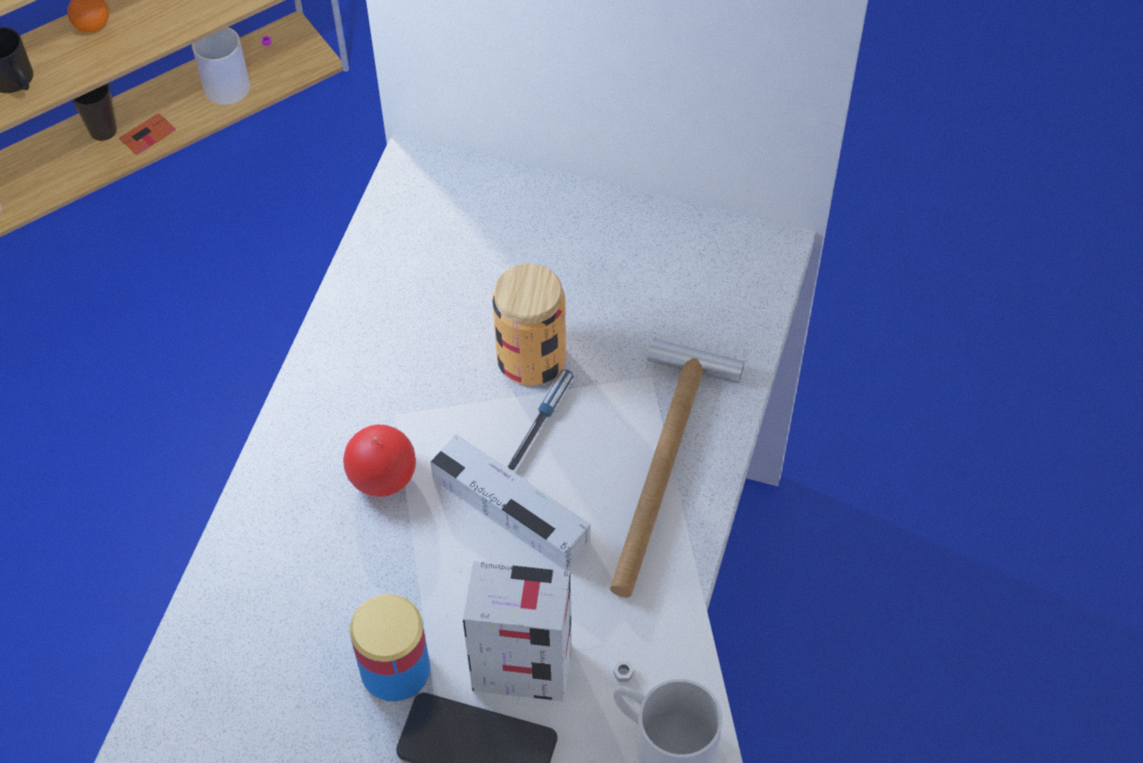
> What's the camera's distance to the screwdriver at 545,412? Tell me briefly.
2.03 metres.
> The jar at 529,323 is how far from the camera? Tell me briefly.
Maybe 1.96 metres.
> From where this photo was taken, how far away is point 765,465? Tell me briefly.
2.67 metres.
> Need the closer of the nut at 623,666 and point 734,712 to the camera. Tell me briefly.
The nut at 623,666 is closer.
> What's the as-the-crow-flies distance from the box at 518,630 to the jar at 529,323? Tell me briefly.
My estimate is 0.39 metres.
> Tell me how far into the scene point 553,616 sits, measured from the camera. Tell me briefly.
The depth is 1.71 metres.
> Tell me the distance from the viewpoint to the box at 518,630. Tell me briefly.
1.72 metres or so.
